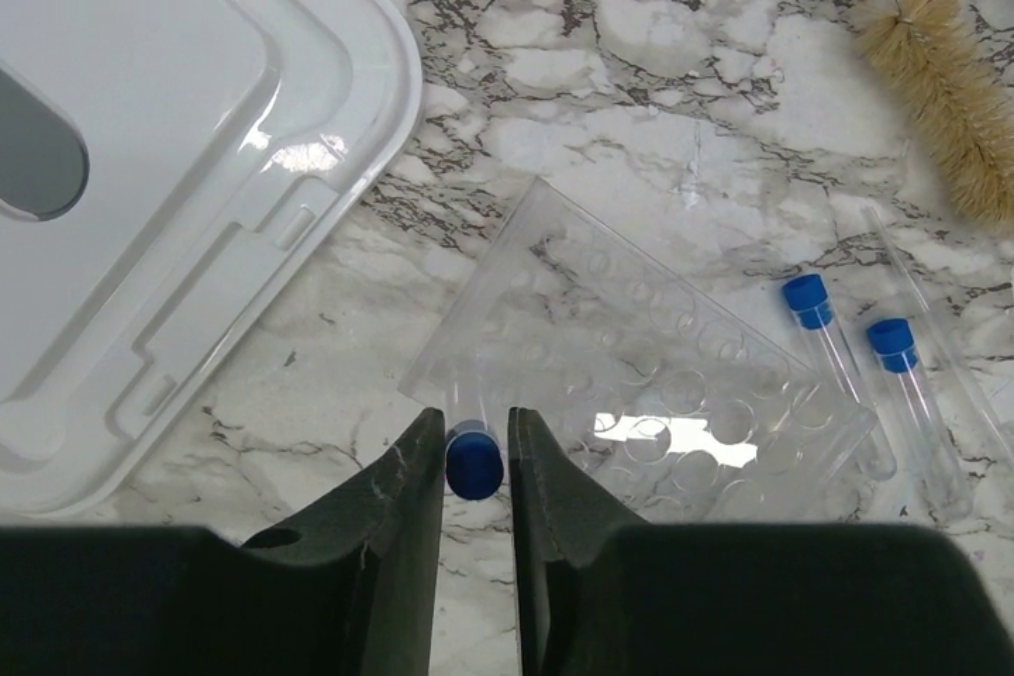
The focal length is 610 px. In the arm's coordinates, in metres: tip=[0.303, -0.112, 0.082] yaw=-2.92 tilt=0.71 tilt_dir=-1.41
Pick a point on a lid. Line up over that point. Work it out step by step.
Lid: pixel (155, 140)
Where the gripper would land: (481, 422)
Offset right in the picture ≈ -0.096 m
Offset up in the picture ≈ 0.074 m
Picture right, in the arm's axes = (cos(yaw), sin(yaw)) = (cos(-2.92), sin(-2.92)) = (-0.976, -0.220)
Picture up, in the arm's axes = (-sin(yaw), cos(yaw)) = (0.220, -0.976)
Move = offset right × picture right + offset up × picture up = -0.096 × (-0.976, -0.220) + 0.074 × (0.220, -0.976) = (0.110, -0.051) m
Goal = tip + move = (0.303, -0.112) + (0.110, -0.051) = (0.413, -0.163) m
Distance to move = √(0.110² + (-0.051)²) = 0.121 m
Lined up already (within 0.02 m)? 0.121 ≥ 0.02, so no
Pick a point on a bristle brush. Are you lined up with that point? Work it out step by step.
Bristle brush: pixel (917, 42)
Where the gripper would land: (481, 422)
Offset right in the picture ≈ 0.136 m
Offset up in the picture ≈ 0.104 m
Picture right, in the arm's axes = (cos(yaw), sin(yaw)) = (cos(-2.92), sin(-2.92)) = (-0.976, -0.220)
Picture up, in the arm's axes = (-sin(yaw), cos(yaw)) = (0.220, -0.976)
Move = offset right × picture right + offset up × picture up = 0.136 × (-0.976, -0.220) + 0.104 × (0.220, -0.976) = (-0.110, -0.131) m
Goal = tip + move = (0.303, -0.112) + (-0.110, -0.131) = (0.193, -0.243) m
Distance to move = √((-0.110)² + (-0.131)²) = 0.171 m
Lined up (within 0.02 m)? 0.171 ≥ 0.02, so no
